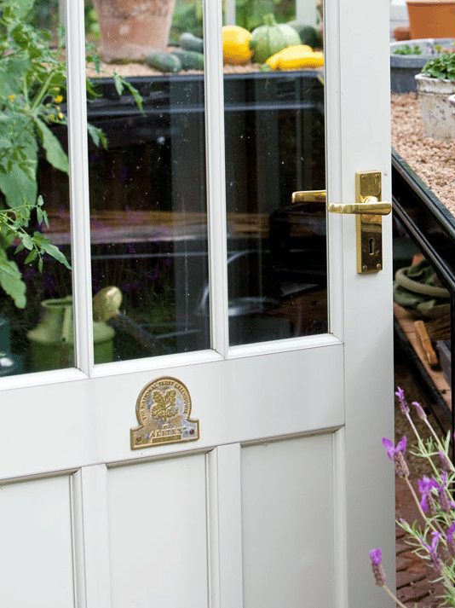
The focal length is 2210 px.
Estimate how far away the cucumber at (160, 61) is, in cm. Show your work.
Opposite edges: (146, 55), (181, 68)
True span: about 5.5 cm
Apparent span = sqrt((181 - 146)^2 + (68 - 55)^2) = 37 px
Depth = focal length * true span / apparent span = 2210 * 5.5 / 37 = 328.5 cm
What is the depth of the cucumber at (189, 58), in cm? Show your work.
Opposite edges: (171, 53), (202, 53)
True span: about 4.6 cm
Apparent span = 202 - 171 = 31 px
Depth = focal length * true span / apparent span = 2210 * 4.6 / 31 = 327.9 cm
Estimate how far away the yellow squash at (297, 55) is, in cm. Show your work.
Opposite edges: (266, 60), (323, 55)
True span: about 8.5 cm
Apparent span = sqrt((323 - 266)^2 + (60 - 55)^2) = 57 px
Depth = focal length * true span / apparent span = 2210 * 8.5 / 57 = 329.6 cm
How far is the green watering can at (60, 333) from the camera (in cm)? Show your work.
Opposite edges: (27, 333), (115, 333)
True span: about 12.6 cm
Apparent span = 115 - 27 = 88 px
Depth = focal length * true span / apparent span = 2210 * 12.6 / 88 = 316.4 cm
